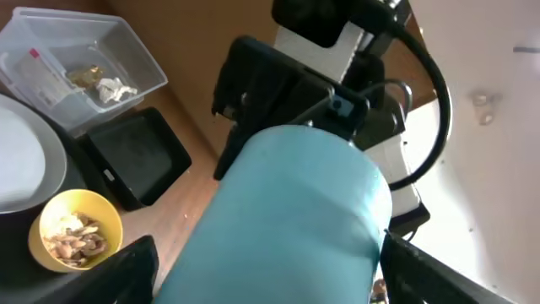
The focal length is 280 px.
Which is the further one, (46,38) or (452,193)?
(452,193)

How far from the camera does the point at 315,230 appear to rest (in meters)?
0.09

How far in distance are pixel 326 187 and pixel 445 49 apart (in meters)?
3.18

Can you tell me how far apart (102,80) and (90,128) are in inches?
5.63

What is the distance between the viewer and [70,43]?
0.60 m

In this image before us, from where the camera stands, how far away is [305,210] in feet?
0.29

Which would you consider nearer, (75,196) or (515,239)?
(75,196)

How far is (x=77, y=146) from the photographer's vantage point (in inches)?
19.28

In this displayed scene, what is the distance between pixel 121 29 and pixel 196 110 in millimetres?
313

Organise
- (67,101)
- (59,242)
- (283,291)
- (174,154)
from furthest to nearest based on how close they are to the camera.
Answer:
(174,154)
(67,101)
(59,242)
(283,291)

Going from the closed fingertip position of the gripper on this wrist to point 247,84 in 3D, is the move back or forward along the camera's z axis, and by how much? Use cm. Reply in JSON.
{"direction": "forward", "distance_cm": 9.5}

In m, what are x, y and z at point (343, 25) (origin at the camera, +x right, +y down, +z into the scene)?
(0.043, -0.074, 0.159)

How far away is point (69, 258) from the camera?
386 millimetres

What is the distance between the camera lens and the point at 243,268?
0.248 feet

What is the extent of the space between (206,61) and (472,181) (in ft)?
10.52

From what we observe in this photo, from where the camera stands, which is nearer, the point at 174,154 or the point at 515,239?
the point at 174,154

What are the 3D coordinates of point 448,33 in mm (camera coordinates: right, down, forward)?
(1682, -1129, 2566)

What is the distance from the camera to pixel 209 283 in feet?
0.24

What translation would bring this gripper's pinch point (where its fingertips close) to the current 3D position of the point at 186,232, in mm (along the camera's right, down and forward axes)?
(-202, 158, 561)

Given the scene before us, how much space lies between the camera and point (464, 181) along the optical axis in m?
2.94

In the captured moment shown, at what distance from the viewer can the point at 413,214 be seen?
0.42m

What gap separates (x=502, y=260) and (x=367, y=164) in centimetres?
418.2

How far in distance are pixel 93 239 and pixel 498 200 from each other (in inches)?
146.93

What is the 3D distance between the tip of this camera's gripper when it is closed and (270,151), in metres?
0.04

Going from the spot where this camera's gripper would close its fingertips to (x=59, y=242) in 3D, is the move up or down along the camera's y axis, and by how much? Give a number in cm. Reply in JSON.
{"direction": "down", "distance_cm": 9.3}

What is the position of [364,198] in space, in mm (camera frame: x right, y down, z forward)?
(34, 16, 99)

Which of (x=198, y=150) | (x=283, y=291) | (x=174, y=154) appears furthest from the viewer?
(x=198, y=150)
